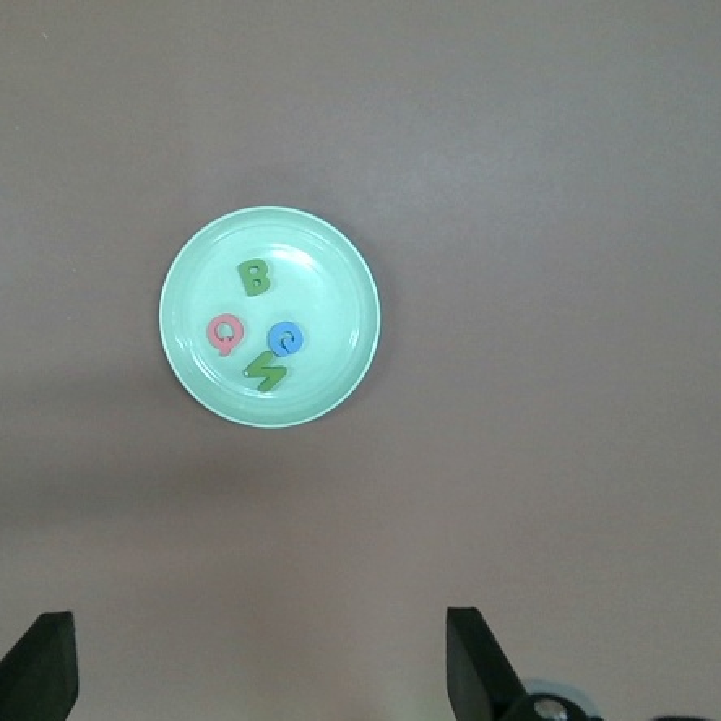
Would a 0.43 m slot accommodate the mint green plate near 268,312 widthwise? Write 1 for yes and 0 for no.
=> 1
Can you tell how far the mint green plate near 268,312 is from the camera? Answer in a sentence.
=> From the viewpoint of this photo, the mint green plate near 268,312 is 23.0 in away.
